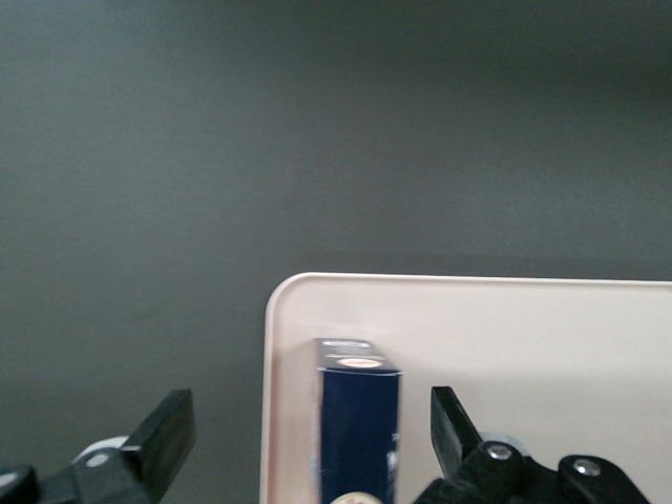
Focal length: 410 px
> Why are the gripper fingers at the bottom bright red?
They aren't red; the gripper fingers are black.
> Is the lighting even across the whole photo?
No, the grey surface gets noticeably darker towards the top, especially at the upper right.
> From where this photo was taken, how far away is the surface at <324, 474> (mm)?
About 184 millimetres
> camera-to-tray seen at <525, 336> minus camera-to-surface at <508, 455> (mm)?
About 238 millimetres
> Depth to the point seen at <359, 432>, please. I need it in mm.
About 186 millimetres
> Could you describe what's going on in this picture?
A pale, cream-coloured tray with a rounded corner sits on a plain dark grey surface, and a slim navy-blue box is inside it. Two black gripper fingers with metal screws reach in from the bottom edge of the view.
